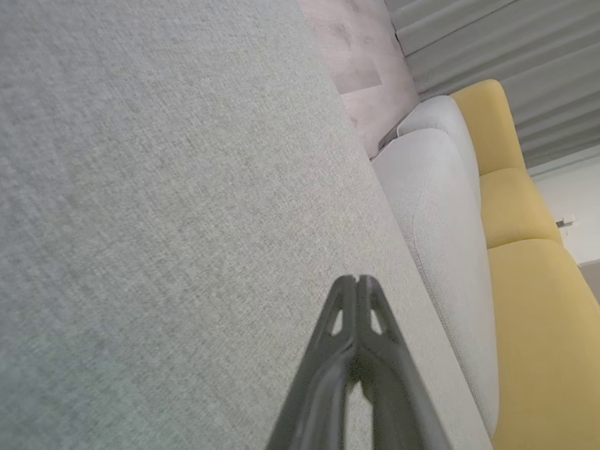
At what distance from the camera does the yellow seats @ 551,324 appear, in cm? Roughly is fine. Number only.
99
Which of pixel 515,16 and pixel 472,159 is the camera farther from?
pixel 515,16
distance from camera to pixel 591,371, in cm? Roughly is fine. Number only.
79
What's the distance to pixel 190,360 from the camera position, in cm? Roughly is fine. Number only.
13
